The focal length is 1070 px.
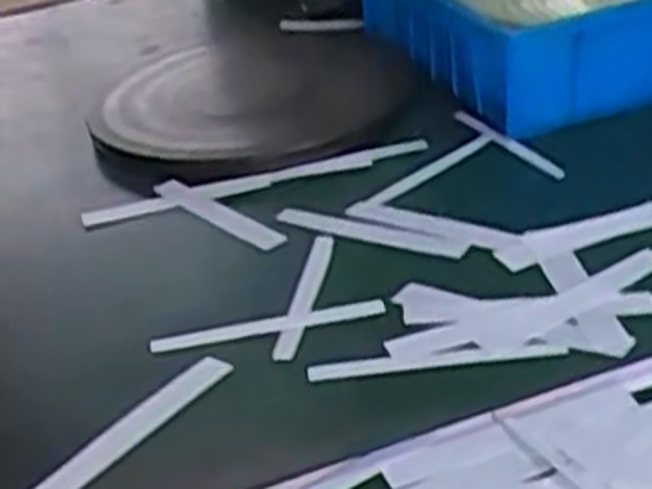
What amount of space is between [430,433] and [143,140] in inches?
11.40

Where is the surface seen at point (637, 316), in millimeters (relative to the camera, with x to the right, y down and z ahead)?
(120, 28, 421)

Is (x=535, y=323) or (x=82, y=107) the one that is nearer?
(x=535, y=323)

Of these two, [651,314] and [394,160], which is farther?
[394,160]

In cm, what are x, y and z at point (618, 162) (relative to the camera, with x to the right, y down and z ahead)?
(14.3, -4.0, 53.2)

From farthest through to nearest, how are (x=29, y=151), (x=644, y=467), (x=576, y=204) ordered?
(x=29, y=151)
(x=576, y=204)
(x=644, y=467)

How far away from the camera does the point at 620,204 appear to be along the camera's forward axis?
497mm

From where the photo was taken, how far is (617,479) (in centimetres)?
35.7

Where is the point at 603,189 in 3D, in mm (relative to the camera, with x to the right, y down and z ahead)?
(129, -26, 507)

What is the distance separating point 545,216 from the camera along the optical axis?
0.497 m

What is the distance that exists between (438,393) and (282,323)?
0.077 meters

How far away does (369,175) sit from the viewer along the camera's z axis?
21.96 inches

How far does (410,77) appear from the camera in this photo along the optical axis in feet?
2.155

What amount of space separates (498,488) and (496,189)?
22.0cm

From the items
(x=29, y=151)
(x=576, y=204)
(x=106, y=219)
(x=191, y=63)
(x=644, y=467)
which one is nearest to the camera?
(x=644, y=467)

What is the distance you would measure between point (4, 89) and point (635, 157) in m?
0.442

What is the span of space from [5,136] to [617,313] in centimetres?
40.4

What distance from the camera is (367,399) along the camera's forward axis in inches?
15.51

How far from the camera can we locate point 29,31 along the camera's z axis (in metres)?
0.837

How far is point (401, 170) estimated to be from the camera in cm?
55.6

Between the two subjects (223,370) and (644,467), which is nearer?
(644,467)

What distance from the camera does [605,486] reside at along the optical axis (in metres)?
0.354

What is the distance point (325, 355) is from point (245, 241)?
10.8cm
